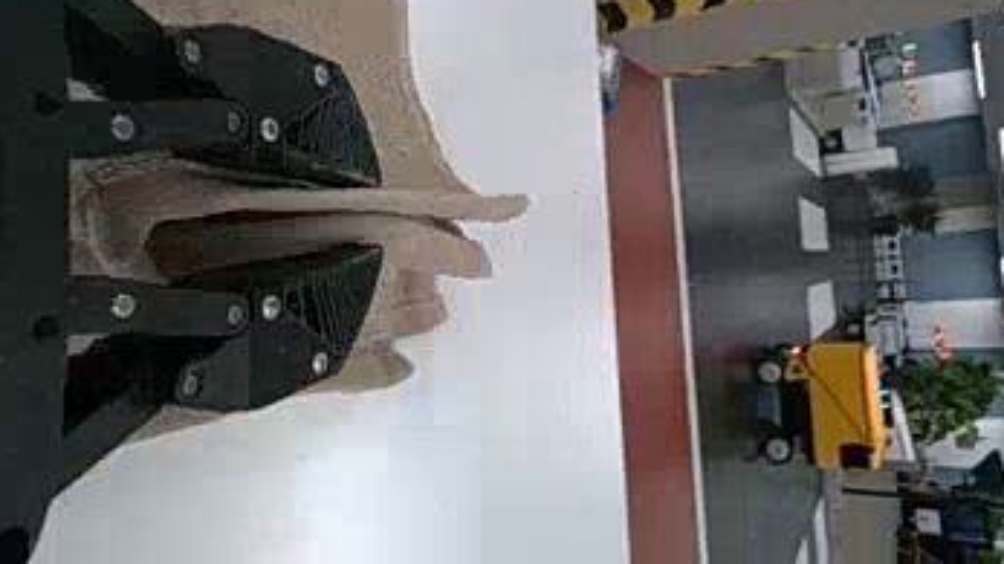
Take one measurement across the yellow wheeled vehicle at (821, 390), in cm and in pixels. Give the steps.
Real size ~ 71.3 cm
Edges: (818, 345), (827, 464)
Size in the image = sqrt((827 - 818)**2 + (464 - 345)**2) = 119 px
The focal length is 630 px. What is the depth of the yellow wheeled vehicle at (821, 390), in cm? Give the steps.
Depth = focal length * real size / size in the image = 630 * 71.3 / 119 = 377.5 cm
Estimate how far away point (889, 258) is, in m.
12.792
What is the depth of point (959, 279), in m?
12.623
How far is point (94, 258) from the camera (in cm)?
18.5
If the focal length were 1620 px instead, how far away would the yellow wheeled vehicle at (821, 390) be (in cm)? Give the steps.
Depth = focal length * real size / size in the image = 1620 * 71.3 / 119 = 970.6 cm
